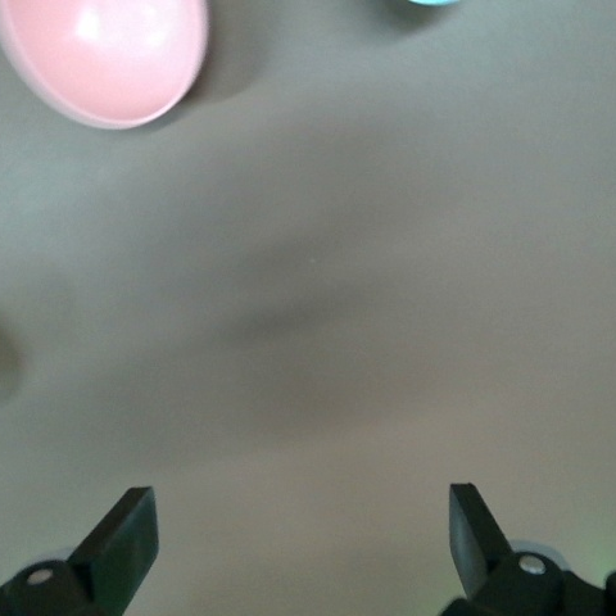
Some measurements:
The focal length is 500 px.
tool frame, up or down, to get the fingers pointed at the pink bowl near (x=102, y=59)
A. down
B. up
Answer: B
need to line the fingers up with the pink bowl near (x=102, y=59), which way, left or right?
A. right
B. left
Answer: B
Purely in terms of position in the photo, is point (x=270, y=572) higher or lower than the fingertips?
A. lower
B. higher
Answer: A
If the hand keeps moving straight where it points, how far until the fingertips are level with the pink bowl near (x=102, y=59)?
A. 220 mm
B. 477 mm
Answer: A
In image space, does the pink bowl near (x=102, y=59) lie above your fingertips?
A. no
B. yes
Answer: B
